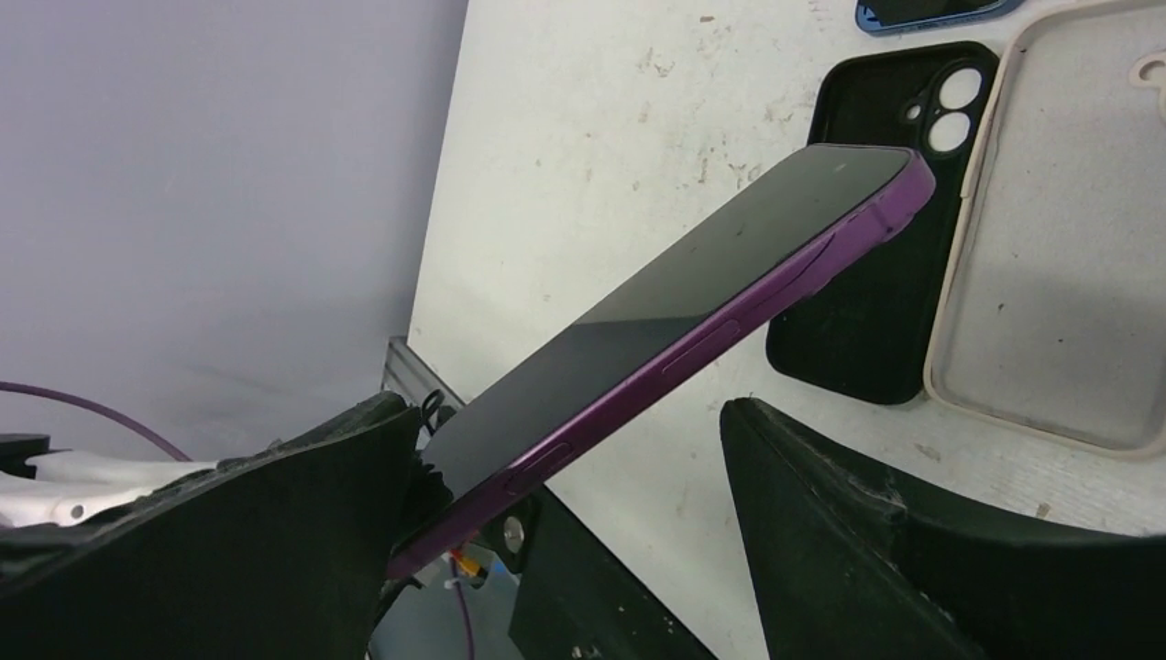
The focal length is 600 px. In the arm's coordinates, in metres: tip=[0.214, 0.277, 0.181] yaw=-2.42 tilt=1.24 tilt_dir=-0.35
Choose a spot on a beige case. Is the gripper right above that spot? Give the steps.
Beige case: at (1047, 351)
Spot straight below the gripper: (566, 401)
Offset right in the picture ≈ 0.050 m
Offset up in the picture ≈ 0.017 m
Picture right, in the arm's axes = (cos(yaw), sin(yaw)) = (cos(-2.42), sin(-2.42)) = (-0.751, -0.661)
Picture up, in the arm's axes = (-sin(yaw), cos(yaw)) = (0.661, -0.751)
Move = offset right · picture right + offset up · picture up = 0.050 · (-0.751, -0.661) + 0.017 · (0.661, -0.751) = (-0.026, -0.046) m
New position = tip + move = (0.214, 0.277) + (-0.026, -0.046) = (0.188, 0.231) m
Distance to move = √((-0.026)² + (-0.046)²) = 0.053 m
Lined up (within 0.02 m)? 0.053 ≥ 0.02, so no
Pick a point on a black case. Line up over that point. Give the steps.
Black case: at (847, 337)
Spot straight below the gripper: (566, 401)
Offset right in the picture ≈ -0.024 m (as if seen from straight overhead; perspective puts the point's pixel right of the landing spot)
Offset up in the picture ≈ 0.028 m
Picture right, in the arm's axes = (cos(yaw), sin(yaw)) = (cos(-2.42), sin(-2.42)) = (-0.751, -0.661)
Picture up, in the arm's axes = (-sin(yaw), cos(yaw)) = (0.661, -0.751)
Move = offset right · picture right + offset up · picture up = -0.024 · (-0.751, -0.661) + 0.028 · (0.661, -0.751) = (0.037, -0.005) m
New position = tip + move = (0.214, 0.277) + (0.037, -0.005) = (0.251, 0.272) m
Distance to move = √(0.037² + (-0.005)²) = 0.037 m
Lined up to begin with (within 0.02 m)? 0.037 ≥ 0.02, so no
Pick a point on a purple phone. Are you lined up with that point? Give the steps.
Purple phone: at (839, 195)
Spot straight below the gripper: (566, 401)
Offset right in the picture ≈ 0.063 m
Offset up in the picture ≈ 0.040 m
Picture right, in the arm's axes = (cos(yaw), sin(yaw)) = (cos(-2.42), sin(-2.42)) = (-0.751, -0.661)
Picture up, in the arm's axes = (-sin(yaw), cos(yaw)) = (0.661, -0.751)
Move = offset right · picture right + offset up · picture up = 0.063 · (-0.751, -0.661) + 0.040 · (0.661, -0.751) = (-0.021, -0.072) m
New position = tip + move = (0.214, 0.277) + (-0.021, -0.072) = (0.193, 0.205) m
Distance to move = √((-0.021)² + (-0.072)²) = 0.075 m
Lined up (within 0.02 m)? 0.075 ≥ 0.02, so no
